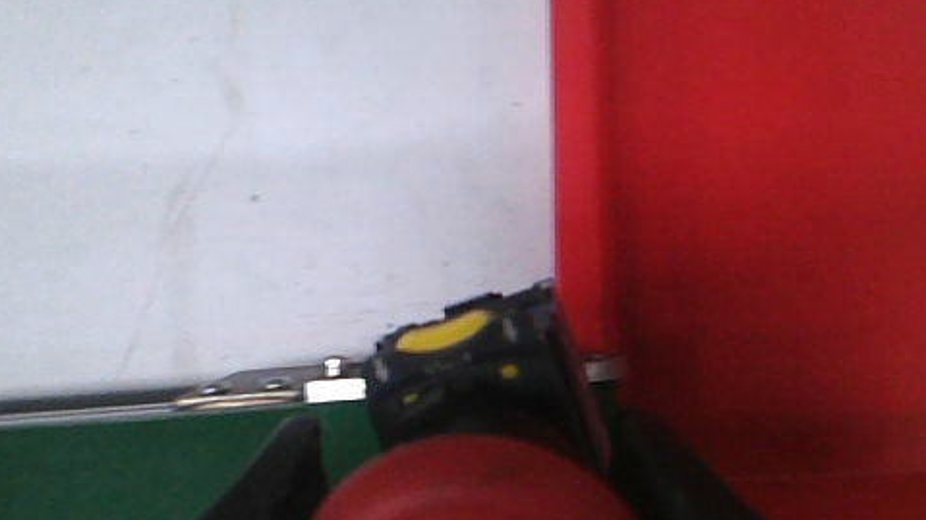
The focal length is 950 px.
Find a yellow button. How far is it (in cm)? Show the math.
Position in the image: (439, 337)
Edges: (397, 349), (489, 320)
Apparent size = sqrt((489 - 397)^2 + (349 - 320)^2) = 96 px
Actual size: about 1.2 cm
Distance = focal length * actual size / apparent size = 950 * 1.2 / 96 = 11.9 cm
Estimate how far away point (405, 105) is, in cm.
30.8
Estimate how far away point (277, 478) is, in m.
0.10
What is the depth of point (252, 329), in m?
0.30
